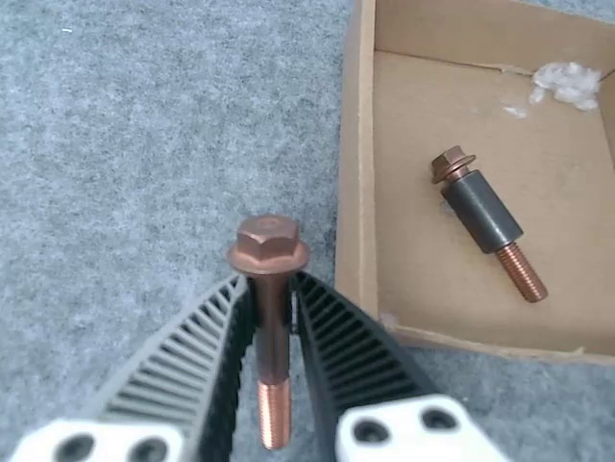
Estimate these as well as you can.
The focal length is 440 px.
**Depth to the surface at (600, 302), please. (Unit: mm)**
That's 204 mm.

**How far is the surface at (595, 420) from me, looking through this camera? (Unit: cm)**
It's about 18.2 cm away.

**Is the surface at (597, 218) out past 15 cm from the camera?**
Yes

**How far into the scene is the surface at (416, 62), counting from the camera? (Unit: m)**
0.223 m.

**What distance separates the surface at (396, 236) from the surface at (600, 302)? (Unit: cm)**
Around 10.2 cm.

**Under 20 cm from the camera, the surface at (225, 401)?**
Yes

